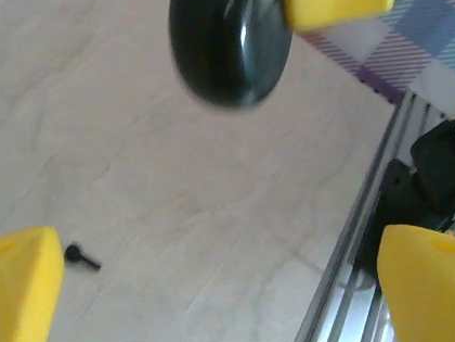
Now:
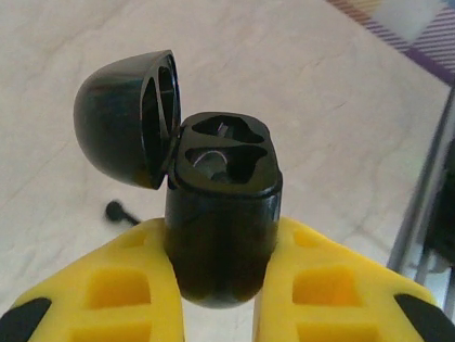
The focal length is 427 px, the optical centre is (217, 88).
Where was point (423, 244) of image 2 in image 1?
[353, 264]
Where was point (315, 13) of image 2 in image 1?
hidden
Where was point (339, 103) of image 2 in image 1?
[287, 131]
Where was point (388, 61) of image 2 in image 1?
[337, 84]
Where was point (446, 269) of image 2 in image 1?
[372, 286]
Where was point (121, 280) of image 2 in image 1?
out of view
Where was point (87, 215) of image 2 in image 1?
hidden
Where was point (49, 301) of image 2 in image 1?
on the gripper
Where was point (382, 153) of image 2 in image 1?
[324, 178]
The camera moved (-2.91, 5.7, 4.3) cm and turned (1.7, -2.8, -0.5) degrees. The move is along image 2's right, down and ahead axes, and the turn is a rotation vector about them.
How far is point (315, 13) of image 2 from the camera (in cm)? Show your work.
Match in image 1: hidden, so can't triangulate
Estimated depth: about 66.9 cm
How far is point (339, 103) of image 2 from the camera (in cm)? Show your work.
Match in image 1: (287, 131)
Lens distortion: small
Corrected for the turn = (287, 131) rotated by (-1.7, 2.8, 0.5) degrees = (308, 145)
Shift in y = 145 - 103 = 42 px
Pixels from centre = 145 - 88 = 57 px
Depth = (focal length * move down - pixels from centre * move ahead) / shift = (427 * 5.7 - 57 * 4.3) / 42 = (2433.9 - 245.1) / 42 = 2188.8 / 42 = 52.1 cm
